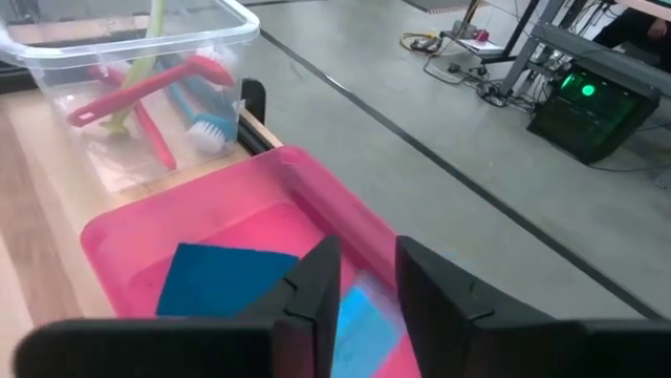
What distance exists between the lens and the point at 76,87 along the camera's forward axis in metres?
0.241

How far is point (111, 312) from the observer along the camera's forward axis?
0.252 m

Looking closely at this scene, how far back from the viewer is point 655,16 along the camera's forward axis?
197.2 centimetres

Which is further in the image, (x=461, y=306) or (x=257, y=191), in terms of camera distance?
(x=257, y=191)

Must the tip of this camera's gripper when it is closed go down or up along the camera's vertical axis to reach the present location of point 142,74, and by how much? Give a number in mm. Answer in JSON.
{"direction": "up", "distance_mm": 108}

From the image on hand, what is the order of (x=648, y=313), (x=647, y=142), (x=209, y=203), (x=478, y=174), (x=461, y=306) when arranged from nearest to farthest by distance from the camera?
1. (x=461, y=306)
2. (x=209, y=203)
3. (x=648, y=313)
4. (x=478, y=174)
5. (x=647, y=142)

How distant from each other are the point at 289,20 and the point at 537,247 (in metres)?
2.657

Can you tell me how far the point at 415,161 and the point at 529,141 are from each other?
37.50 inches

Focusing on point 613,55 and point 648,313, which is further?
point 613,55

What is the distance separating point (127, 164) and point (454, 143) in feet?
6.722

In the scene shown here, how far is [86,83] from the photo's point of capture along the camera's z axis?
243 millimetres

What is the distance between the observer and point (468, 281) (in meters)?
0.073

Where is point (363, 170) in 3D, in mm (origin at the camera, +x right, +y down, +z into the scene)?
(144, -98, 1795)

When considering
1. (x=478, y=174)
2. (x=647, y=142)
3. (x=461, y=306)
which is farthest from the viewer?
(x=647, y=142)

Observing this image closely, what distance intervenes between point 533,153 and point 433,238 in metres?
1.155

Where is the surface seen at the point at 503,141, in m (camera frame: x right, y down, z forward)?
(1.109, -0.316, 2.239)

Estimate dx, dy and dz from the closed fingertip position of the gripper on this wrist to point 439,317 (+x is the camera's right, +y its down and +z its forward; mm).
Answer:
(11, 8, -38)

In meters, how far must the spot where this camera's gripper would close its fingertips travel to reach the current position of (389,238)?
0.180

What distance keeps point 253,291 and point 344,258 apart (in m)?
0.091

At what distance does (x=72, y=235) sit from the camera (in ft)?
0.948

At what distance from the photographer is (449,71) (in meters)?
2.870

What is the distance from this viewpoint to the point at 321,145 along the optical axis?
188.8 cm

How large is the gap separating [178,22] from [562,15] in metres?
2.847

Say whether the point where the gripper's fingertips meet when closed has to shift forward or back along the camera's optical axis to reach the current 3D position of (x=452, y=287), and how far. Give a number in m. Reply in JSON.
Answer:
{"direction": "back", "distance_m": 0.039}

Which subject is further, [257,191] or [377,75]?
[377,75]

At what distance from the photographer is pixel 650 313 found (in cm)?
145.1

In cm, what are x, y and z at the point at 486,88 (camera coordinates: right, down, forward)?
(122.1, -81.0, 273.7)
